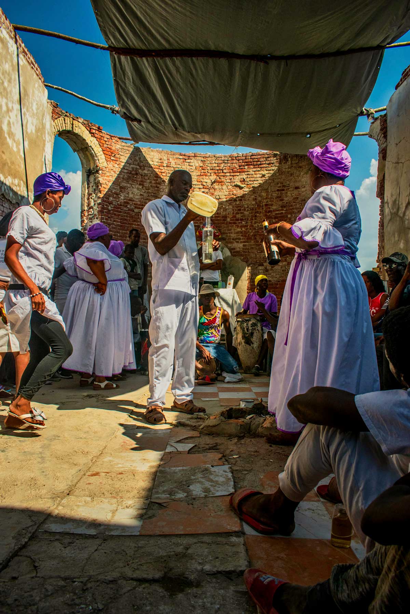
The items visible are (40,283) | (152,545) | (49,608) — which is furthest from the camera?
(40,283)

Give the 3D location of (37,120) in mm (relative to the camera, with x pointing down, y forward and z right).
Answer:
(-2874, 6508, -2585)

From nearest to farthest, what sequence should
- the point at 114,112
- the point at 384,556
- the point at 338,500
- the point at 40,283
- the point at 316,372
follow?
the point at 384,556 < the point at 338,500 < the point at 316,372 < the point at 40,283 < the point at 114,112

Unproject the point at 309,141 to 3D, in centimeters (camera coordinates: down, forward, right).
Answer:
(-235, 597, 148)

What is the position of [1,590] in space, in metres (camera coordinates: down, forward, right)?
(0.75, 1.12, -0.54)

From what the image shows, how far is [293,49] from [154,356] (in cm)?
337

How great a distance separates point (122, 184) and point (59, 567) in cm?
1029

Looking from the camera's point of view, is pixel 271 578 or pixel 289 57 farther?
pixel 289 57

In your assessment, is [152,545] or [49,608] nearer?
[49,608]

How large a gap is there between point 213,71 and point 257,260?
22.2ft

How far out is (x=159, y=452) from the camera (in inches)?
92.5

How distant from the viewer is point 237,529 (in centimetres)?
149

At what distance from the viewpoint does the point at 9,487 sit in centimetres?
182

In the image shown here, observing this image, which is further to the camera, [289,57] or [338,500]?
[289,57]

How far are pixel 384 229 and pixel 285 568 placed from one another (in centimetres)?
676

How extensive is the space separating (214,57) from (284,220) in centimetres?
666

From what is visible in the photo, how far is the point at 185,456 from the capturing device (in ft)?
7.47

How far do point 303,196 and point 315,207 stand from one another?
349 inches

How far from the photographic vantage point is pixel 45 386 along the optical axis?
4.57 m

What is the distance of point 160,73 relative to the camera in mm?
4590

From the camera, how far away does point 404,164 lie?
6.27 meters

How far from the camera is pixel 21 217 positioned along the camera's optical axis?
274cm

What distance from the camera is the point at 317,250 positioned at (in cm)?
233
